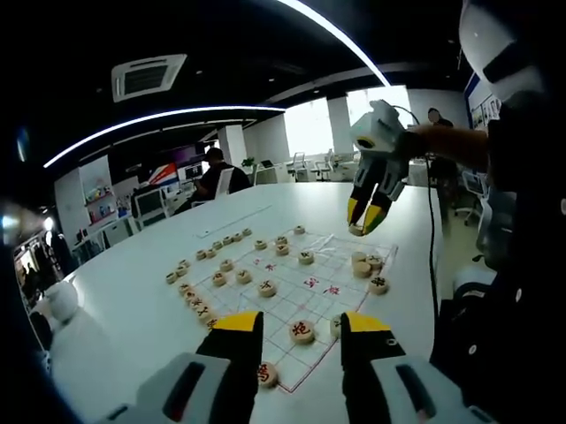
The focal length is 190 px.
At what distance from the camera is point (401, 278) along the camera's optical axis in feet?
0.75

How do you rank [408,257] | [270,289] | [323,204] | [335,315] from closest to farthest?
1. [335,315]
2. [270,289]
3. [408,257]
4. [323,204]

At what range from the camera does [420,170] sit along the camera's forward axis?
1.72 m

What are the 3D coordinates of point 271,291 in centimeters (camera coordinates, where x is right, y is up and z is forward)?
(-3.6, -8.8, 24.5)

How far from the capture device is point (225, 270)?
0.32 m

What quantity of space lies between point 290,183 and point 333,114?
417.7 centimetres

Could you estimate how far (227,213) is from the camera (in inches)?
27.80

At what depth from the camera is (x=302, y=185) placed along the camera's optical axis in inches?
40.53

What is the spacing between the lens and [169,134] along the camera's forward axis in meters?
4.12

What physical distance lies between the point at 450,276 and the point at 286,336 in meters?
1.54

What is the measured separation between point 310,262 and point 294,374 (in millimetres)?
192

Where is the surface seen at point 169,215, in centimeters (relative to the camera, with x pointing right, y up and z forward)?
(-191.4, 18.5, 230.5)

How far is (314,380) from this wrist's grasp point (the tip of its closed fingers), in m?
0.09

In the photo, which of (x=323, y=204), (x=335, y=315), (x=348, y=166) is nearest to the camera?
(x=335, y=315)

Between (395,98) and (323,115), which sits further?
(323,115)

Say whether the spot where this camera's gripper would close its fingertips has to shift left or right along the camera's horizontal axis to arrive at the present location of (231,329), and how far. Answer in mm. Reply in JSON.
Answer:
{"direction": "left", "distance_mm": 30}

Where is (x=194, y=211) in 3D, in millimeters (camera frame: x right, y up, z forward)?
(-552, 90, 884)

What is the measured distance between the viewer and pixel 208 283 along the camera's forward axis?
0.29m

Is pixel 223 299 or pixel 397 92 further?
pixel 397 92

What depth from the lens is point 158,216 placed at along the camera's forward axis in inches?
83.99

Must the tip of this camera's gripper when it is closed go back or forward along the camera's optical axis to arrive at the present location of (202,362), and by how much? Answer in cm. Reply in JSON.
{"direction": "back", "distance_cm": 7.6}

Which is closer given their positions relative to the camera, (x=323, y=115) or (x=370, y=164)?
(x=370, y=164)

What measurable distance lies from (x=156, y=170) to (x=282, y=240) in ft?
21.39

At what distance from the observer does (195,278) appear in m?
0.31

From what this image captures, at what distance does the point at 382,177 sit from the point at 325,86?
4.97 meters

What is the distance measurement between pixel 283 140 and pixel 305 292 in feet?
19.16

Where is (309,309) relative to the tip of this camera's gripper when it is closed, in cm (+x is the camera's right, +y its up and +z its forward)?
(1.8, -5.0, 8.9)
